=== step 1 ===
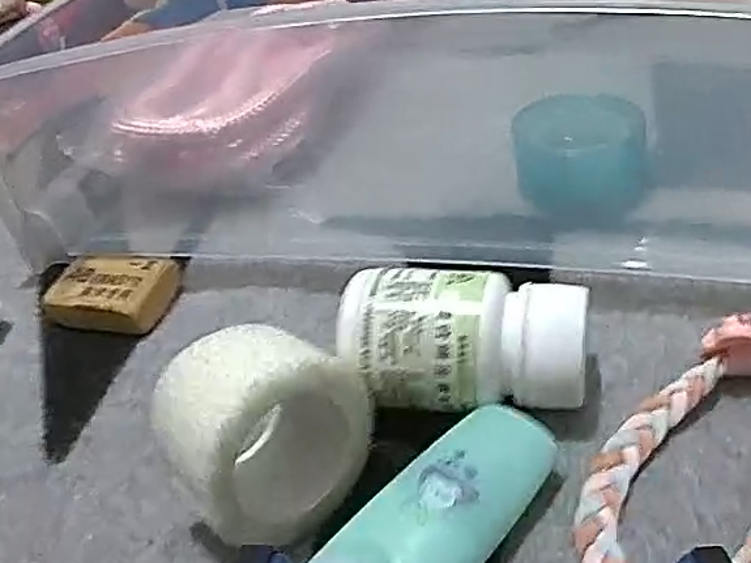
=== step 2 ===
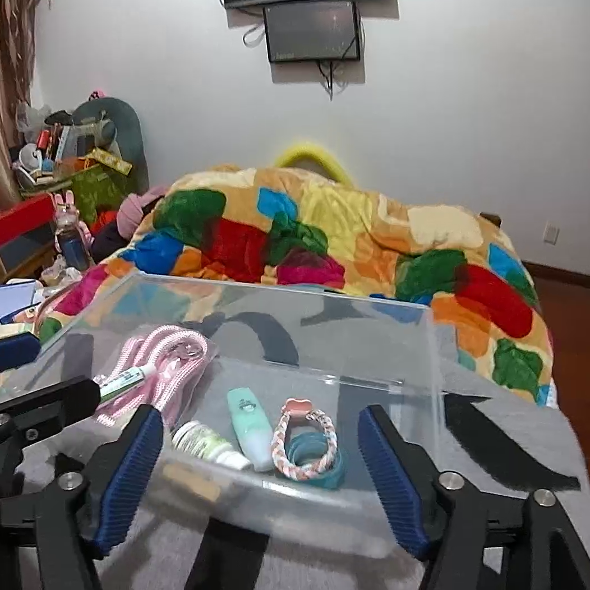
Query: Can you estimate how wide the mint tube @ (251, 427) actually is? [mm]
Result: 26
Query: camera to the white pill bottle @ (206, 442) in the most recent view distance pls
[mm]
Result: 198
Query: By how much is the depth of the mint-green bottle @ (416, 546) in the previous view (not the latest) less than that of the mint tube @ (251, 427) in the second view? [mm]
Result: 91
